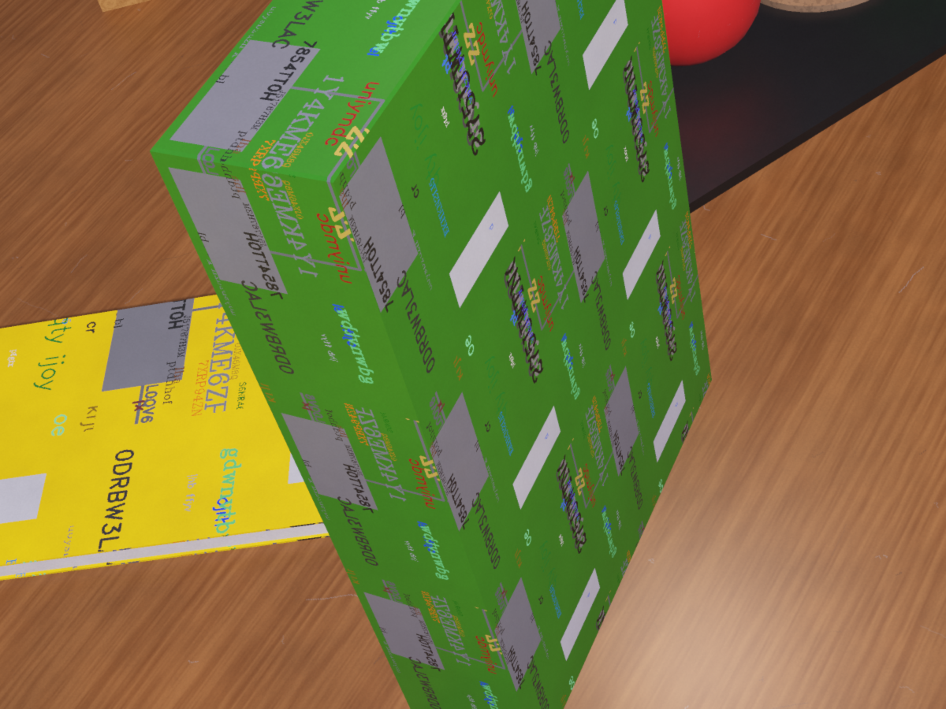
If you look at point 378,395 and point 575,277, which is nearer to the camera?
point 378,395

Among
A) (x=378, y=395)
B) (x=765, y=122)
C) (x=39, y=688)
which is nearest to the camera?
(x=378, y=395)

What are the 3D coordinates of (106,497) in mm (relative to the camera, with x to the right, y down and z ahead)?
(-165, 64, 684)

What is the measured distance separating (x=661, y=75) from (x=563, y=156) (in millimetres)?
84

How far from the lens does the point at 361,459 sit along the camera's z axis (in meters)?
0.451

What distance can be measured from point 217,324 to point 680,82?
0.274 metres

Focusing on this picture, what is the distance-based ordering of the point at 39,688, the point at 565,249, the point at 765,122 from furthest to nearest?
1. the point at 765,122
2. the point at 39,688
3. the point at 565,249

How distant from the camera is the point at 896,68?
0.777 meters

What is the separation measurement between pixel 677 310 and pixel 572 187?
0.449ft

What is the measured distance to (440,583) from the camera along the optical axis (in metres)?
0.491

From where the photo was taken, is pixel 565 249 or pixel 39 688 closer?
pixel 565 249

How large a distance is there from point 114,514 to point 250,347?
0.275 metres

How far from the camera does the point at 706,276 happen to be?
2.348ft

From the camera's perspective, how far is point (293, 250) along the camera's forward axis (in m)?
0.384

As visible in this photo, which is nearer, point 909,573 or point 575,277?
point 575,277

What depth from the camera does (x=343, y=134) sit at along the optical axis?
0.366m

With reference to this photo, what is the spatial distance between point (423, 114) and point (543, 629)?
0.225 m

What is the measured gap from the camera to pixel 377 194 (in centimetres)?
37.6

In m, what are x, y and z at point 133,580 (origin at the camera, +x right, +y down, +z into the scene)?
(-0.148, 0.099, 0.664)

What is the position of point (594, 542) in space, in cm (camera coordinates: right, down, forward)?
(4.6, 7.1, 57.4)

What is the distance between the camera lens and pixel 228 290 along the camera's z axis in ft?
1.352

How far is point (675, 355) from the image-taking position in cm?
61.8

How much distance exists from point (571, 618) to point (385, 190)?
24.1cm
